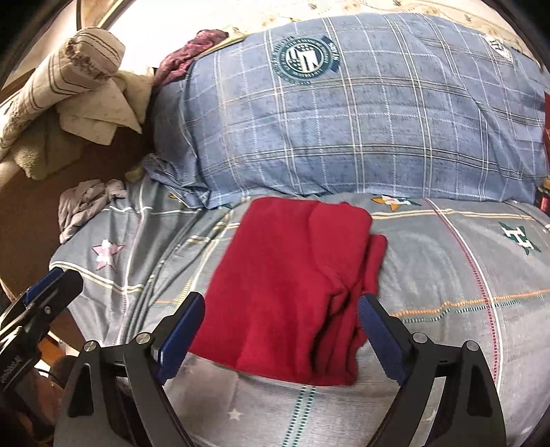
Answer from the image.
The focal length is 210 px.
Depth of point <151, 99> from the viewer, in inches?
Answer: About 19.6 inches.
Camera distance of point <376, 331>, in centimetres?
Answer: About 8.3 centimetres.
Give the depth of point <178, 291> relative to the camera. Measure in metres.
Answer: About 0.319 metres.
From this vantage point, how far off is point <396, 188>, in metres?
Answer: About 0.377 metres.
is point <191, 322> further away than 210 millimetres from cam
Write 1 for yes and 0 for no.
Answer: 0
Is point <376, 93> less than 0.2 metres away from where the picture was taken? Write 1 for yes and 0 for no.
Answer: 0
